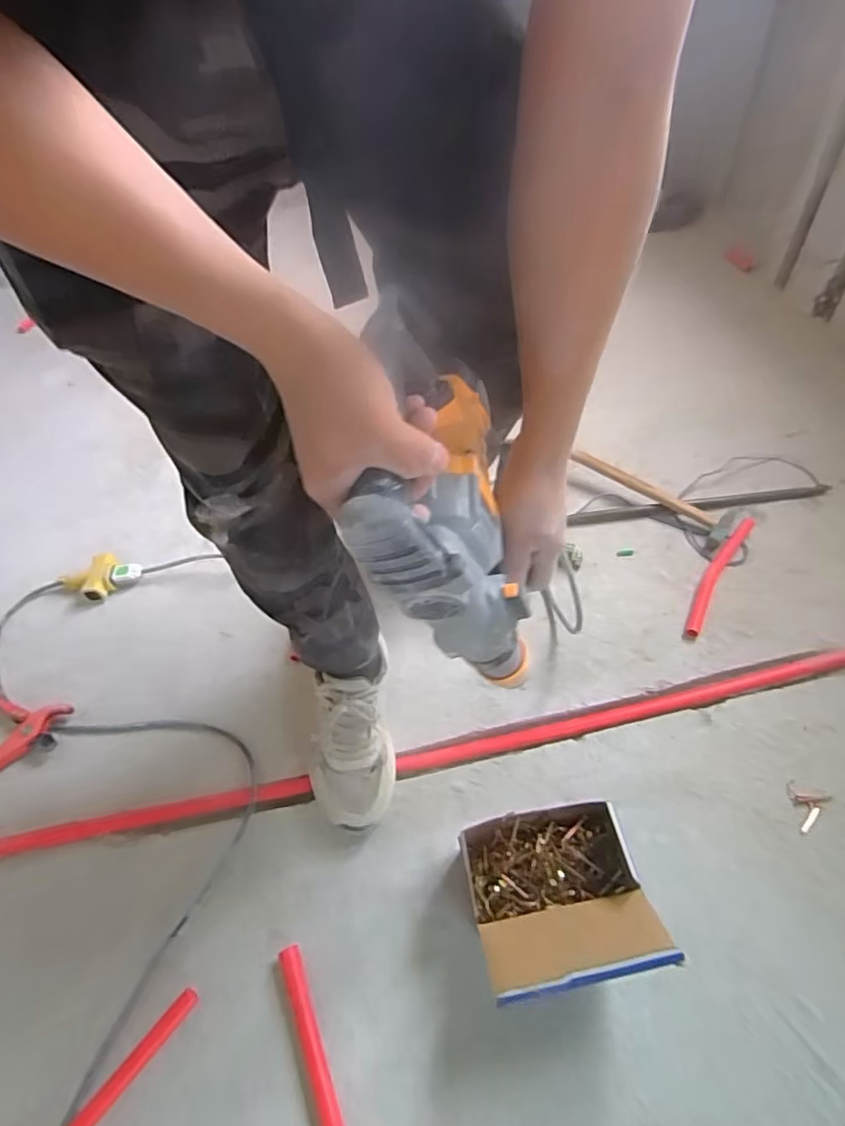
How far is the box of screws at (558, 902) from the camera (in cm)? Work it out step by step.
Edge pixels: (493, 994), (681, 951)
Actual span ≈ 21.0 cm
Span in the image = √((681 - 493)² + (994 - 951)²) = 193 px
Focal length ≈ 590 px
Distance = focal length × actual span / span in the image = 590 × 21.0 / 193 = 64.2 cm
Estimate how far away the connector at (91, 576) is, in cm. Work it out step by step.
Edge pixels: (67, 590), (116, 557)
Actual span ≈ 10.4 cm
Span in the image = √((116 - 67)² + (590 - 557)²) = 59 px
Distance = focal length × actual span / span in the image = 590 × 10.4 / 59 = 104.0 cm
